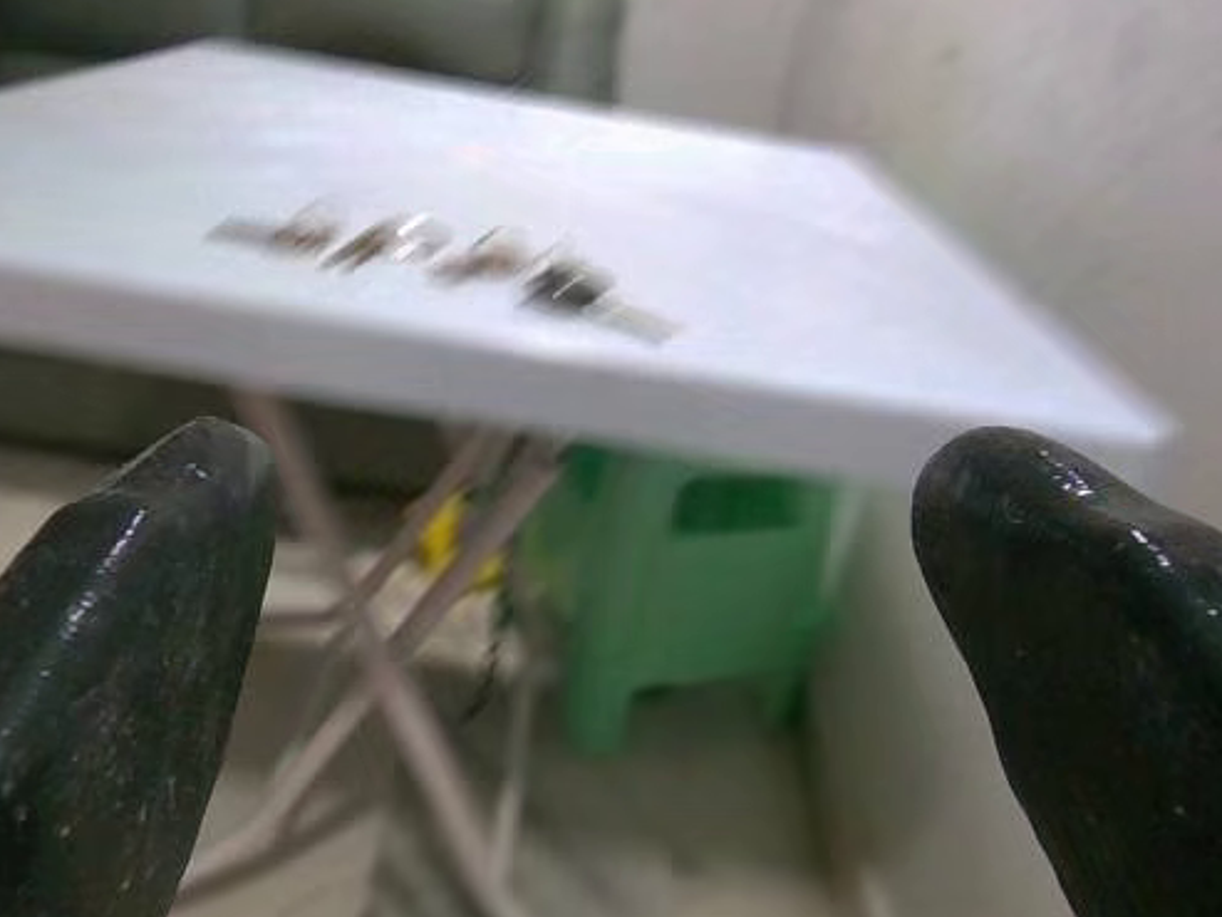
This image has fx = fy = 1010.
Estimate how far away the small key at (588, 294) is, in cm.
51.2
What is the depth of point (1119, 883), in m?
0.072
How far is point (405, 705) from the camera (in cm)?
78.1
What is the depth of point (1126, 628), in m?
0.070
